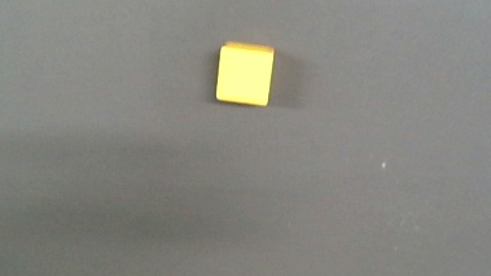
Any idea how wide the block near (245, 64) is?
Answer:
5.0 centimetres
